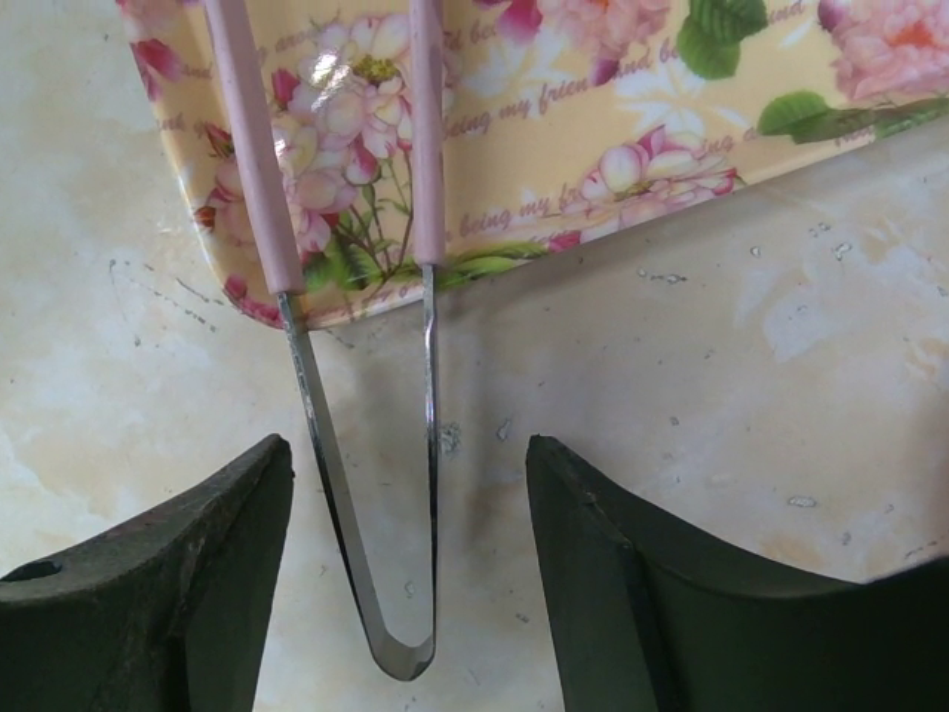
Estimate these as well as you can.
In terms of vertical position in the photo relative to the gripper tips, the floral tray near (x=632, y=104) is further up.
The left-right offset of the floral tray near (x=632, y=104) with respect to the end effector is 5.0 cm right.
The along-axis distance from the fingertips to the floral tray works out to 5.8 cm.
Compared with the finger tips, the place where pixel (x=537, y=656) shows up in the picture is lower.
